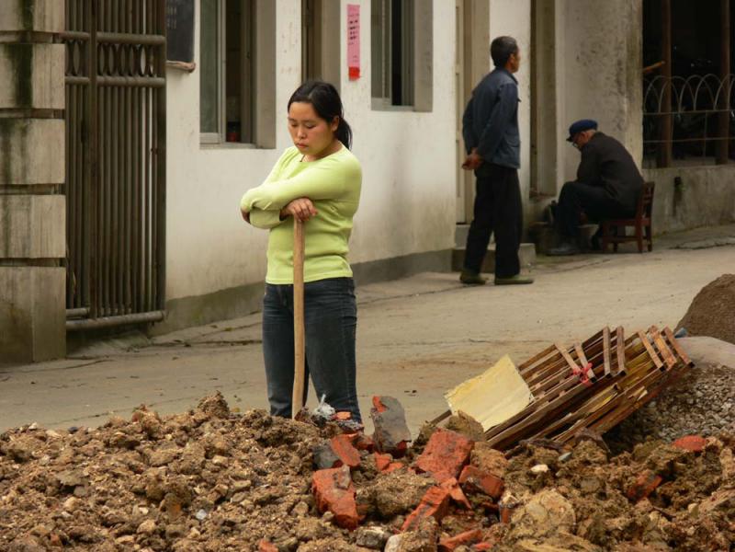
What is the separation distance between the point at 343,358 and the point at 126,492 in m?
2.04

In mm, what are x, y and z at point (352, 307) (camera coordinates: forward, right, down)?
(12034, -58, 121)

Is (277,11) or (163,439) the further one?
(277,11)

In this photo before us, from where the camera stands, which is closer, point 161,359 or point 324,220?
point 324,220

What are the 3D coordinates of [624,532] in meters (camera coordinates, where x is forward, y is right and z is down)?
(9.46, 0.77, 0.77)

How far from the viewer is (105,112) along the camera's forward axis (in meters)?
20.0

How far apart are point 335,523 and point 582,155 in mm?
22380

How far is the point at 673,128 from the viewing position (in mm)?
40025

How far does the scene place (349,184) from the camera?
11.8 metres

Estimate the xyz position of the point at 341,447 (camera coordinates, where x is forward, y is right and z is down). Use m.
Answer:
(10.59, -0.09, 0.57)

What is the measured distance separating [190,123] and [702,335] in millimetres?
7215

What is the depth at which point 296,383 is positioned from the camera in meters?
11.8

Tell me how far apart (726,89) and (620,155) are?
368 inches

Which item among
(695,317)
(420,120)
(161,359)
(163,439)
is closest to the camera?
(163,439)

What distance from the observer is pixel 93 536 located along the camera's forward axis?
9.58 meters

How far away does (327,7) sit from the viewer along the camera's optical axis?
2570cm

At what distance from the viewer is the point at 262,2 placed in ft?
78.0

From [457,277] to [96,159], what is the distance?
29.9ft

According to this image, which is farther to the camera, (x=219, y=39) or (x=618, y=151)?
(x=618, y=151)

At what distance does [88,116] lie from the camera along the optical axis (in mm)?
19712

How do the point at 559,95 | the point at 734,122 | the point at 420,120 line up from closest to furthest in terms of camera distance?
the point at 420,120 < the point at 559,95 < the point at 734,122

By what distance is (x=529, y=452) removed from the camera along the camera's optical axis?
433 inches

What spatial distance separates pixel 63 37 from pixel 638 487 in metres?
9.47
